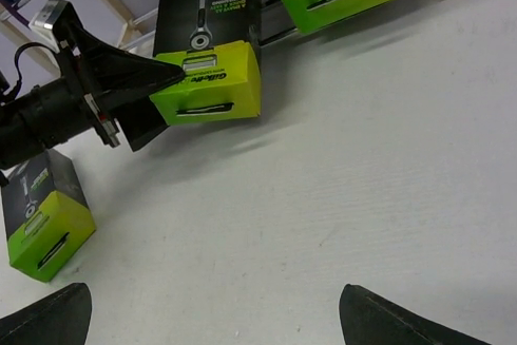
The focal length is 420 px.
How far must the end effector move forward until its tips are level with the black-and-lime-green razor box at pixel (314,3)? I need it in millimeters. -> 313 mm
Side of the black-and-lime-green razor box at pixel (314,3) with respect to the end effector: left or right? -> right
